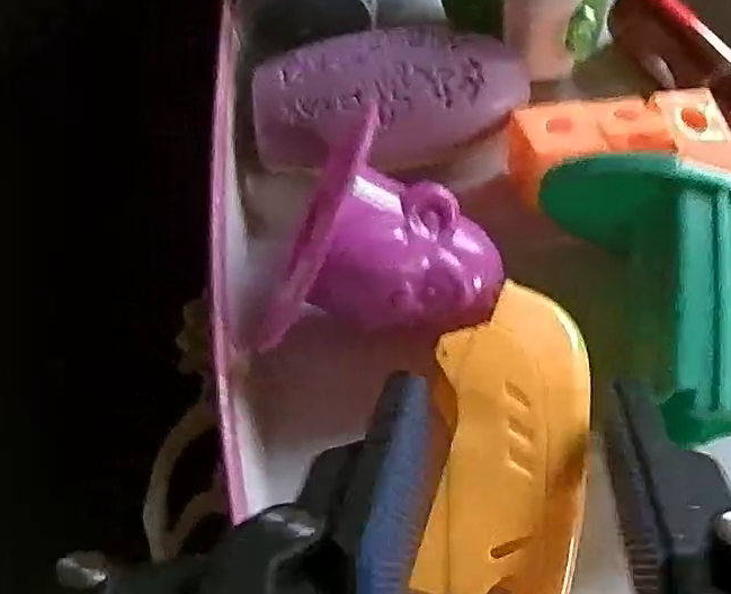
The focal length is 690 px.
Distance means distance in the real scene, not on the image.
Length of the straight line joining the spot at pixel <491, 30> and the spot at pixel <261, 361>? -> approx. 10.7cm
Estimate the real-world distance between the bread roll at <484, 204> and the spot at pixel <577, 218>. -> I can't see the bread roll here.
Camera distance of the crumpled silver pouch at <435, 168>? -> I can't tell, because I don't see any crumpled silver pouch.
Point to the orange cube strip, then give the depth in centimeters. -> <624, 133>, 16.1cm
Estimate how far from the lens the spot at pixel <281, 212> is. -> approx. 17.2cm
